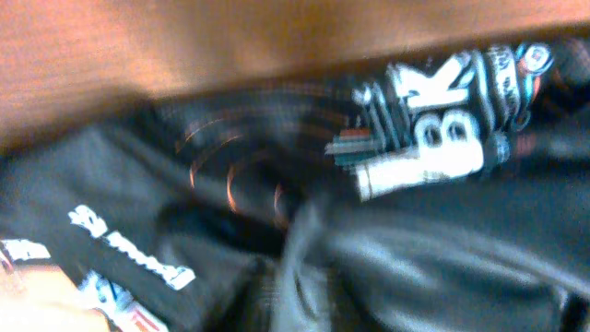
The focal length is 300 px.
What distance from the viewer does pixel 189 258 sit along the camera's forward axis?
125 millimetres

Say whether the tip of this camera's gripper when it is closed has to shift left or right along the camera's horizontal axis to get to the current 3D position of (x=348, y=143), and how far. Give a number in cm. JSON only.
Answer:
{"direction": "right", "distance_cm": 1.9}

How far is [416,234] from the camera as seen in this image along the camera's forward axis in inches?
3.90

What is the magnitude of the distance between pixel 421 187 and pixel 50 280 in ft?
0.70

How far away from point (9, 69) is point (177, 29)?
6.8cm

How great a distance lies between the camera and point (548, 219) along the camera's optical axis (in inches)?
3.67

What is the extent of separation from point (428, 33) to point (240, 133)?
0.07m

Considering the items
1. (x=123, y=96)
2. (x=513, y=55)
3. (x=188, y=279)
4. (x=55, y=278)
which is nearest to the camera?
(x=513, y=55)

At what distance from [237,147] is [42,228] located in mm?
105

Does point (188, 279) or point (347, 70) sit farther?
point (188, 279)

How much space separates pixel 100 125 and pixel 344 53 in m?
0.10

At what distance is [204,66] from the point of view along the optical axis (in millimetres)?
102

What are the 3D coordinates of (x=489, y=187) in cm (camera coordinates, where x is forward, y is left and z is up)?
(9.5, -6.2, -0.7)

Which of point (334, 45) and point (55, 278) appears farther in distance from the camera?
point (55, 278)

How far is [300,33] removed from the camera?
93 mm

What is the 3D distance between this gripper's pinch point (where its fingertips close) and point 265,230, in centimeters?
2.6

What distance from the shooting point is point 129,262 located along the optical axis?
13.2cm

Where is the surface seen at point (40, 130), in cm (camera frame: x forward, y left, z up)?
(12.1, 10.5, 1.5)

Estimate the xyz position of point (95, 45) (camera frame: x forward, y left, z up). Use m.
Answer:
(0.101, 0.069, 0.041)

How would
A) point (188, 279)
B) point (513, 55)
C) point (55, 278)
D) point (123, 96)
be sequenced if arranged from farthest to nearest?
point (55, 278)
point (188, 279)
point (123, 96)
point (513, 55)

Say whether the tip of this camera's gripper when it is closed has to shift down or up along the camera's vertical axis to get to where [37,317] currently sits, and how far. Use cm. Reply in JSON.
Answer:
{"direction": "down", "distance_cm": 6.8}

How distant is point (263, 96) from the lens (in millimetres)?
105

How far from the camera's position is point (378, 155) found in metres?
0.10

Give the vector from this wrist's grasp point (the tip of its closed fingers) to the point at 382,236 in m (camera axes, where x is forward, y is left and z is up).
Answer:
(0.007, -0.030, 0.010)

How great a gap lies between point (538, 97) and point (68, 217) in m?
0.19

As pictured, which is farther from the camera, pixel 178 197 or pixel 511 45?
pixel 178 197

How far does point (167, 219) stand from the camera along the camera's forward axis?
0.12 meters
